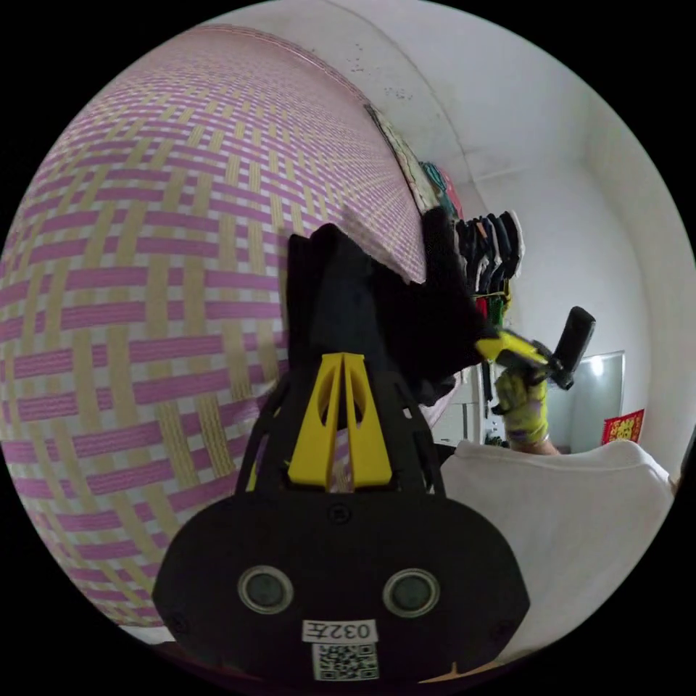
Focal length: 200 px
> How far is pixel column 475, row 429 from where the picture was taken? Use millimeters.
It's about 1861 millimeters away.
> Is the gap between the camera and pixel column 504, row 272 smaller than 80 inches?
yep
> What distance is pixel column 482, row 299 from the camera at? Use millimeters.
Approximately 1024 millimeters.
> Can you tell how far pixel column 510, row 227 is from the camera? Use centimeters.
Approximately 88.6 centimeters.
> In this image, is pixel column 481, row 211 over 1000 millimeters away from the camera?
yep
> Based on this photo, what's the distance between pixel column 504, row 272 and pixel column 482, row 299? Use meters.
Estimated: 0.350 meters.
